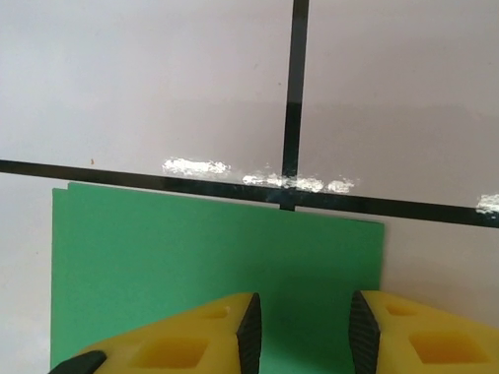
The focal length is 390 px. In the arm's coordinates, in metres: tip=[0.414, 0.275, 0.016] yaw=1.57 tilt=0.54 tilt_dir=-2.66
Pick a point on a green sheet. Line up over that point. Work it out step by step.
Green sheet: pixel (140, 257)
Going straight down, the gripper lands at: (311, 307)
Error right in the image ≈ -0.049 m
Error up in the image ≈ 0.011 m
Image right, in the arm's axes = (cos(yaw), sin(yaw)) = (cos(1.57), sin(1.57)) = (0.001, 1.000)
Image up, in the arm's axes = (-sin(yaw), cos(yaw)) = (-1.000, 0.001)
Move = error right * image right + error up * image up = -0.049 * (0.001, 1.000) + 0.011 * (-1.000, 0.001) = (-0.011, -0.049) m
Goal = tip + move = (0.414, 0.275) + (-0.011, -0.049) = (0.403, 0.226) m
Distance to move = sqrt((-0.011)^2 + (-0.049)^2) = 0.050 m
Lined up before moving (within 0.02 m)? 0.050 >= 0.02, so no
